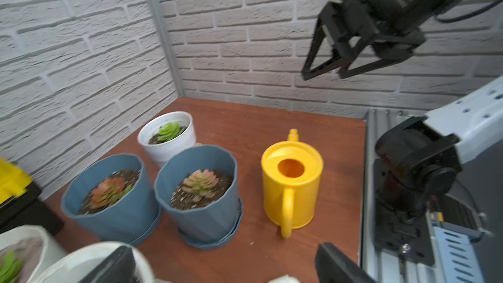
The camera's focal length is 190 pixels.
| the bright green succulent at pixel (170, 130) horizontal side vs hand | left |
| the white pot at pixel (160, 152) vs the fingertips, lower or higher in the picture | higher |
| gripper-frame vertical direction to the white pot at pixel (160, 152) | down |
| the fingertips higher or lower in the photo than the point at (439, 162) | lower |
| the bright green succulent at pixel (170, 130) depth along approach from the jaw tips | 36.6 cm |
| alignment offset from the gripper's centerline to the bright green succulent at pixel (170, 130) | 13.5 cm left, 10.4 cm down |
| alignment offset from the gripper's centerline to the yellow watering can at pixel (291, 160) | 10.8 cm right, 8.7 cm down |
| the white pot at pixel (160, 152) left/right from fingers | 14.5 cm left |
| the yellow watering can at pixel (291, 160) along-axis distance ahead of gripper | 21.3 cm |
